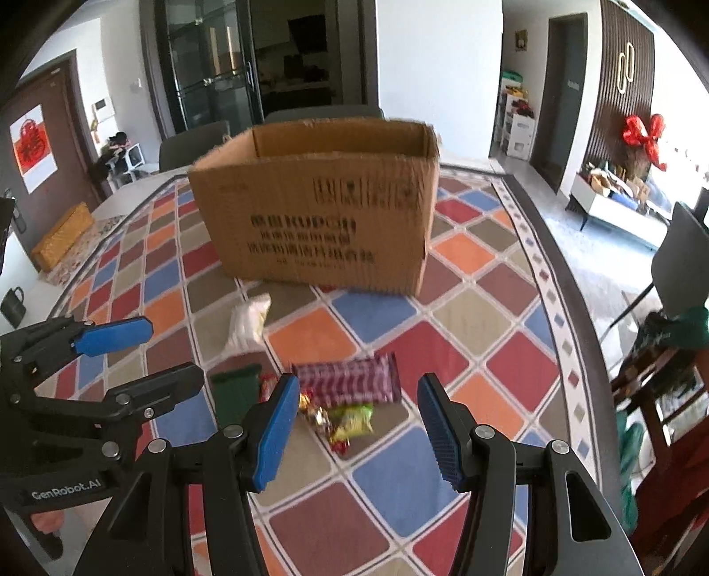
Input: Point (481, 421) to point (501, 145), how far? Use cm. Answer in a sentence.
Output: The direct distance between point (481, 421) and point (501, 145) works out to 384.9 centimeters.
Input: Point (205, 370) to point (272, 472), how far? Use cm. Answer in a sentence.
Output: The direct distance between point (205, 370) and point (272, 472) works out to 20.3 centimeters.
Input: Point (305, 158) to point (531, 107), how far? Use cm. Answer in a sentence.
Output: The direct distance between point (305, 158) and point (531, 107) works out to 376.3 centimeters.
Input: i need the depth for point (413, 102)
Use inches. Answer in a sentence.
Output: Along the camera's viewing axis, point (413, 102) is 41.6 inches out.
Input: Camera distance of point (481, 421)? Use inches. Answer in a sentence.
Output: Point (481, 421) is at a depth of 7.7 inches.
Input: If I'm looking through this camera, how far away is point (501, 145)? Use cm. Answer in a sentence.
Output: From the lens, point (501, 145) is about 279.5 centimeters away.
